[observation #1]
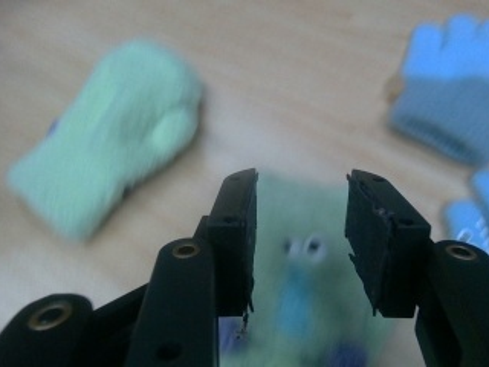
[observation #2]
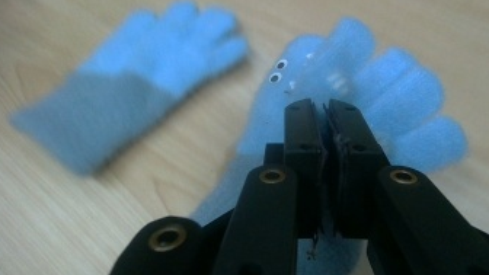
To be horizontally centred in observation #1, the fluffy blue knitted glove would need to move left.
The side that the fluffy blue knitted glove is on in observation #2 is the left.
